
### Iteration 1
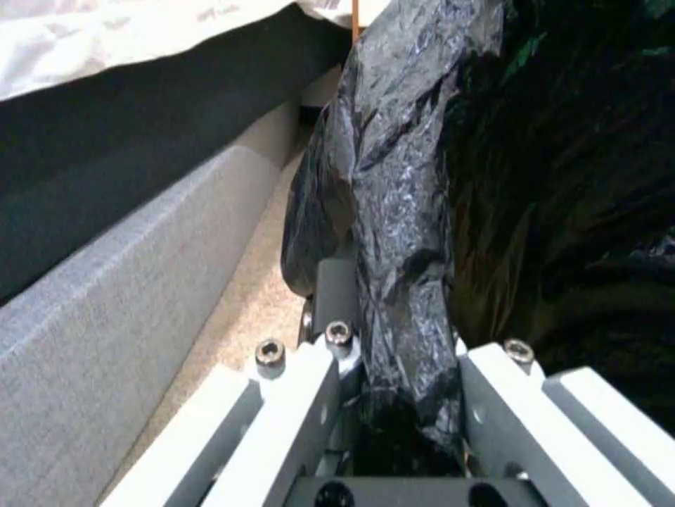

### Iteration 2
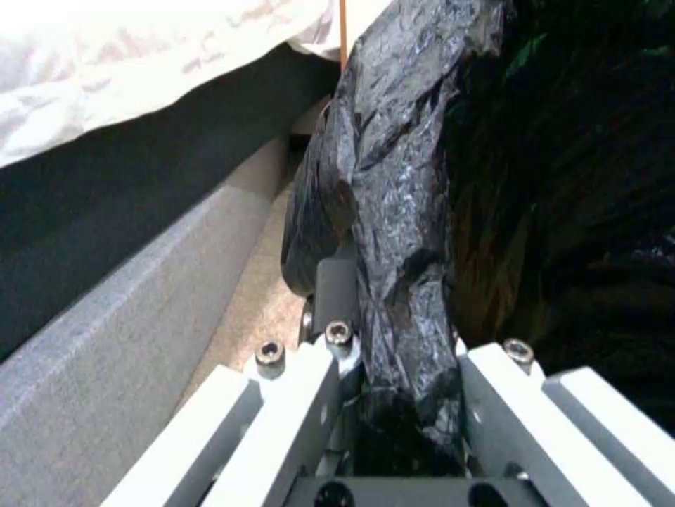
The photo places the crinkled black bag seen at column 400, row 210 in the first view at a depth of 9.4 centimetres.
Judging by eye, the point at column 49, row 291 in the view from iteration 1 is 30.6 centimetres from the camera.
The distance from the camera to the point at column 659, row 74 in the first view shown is 14.5 centimetres.
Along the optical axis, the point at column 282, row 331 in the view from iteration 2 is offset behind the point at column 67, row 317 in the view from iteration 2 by 25.5 centimetres.
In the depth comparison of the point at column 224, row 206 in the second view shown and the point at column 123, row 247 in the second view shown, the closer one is the point at column 123, row 247 in the second view shown.
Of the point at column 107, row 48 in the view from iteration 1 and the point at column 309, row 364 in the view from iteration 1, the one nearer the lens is the point at column 309, row 364 in the view from iteration 1.
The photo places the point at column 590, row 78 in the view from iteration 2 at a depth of 15.0 centimetres.
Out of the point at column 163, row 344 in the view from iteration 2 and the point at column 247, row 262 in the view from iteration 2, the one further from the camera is the point at column 247, row 262 in the view from iteration 2.
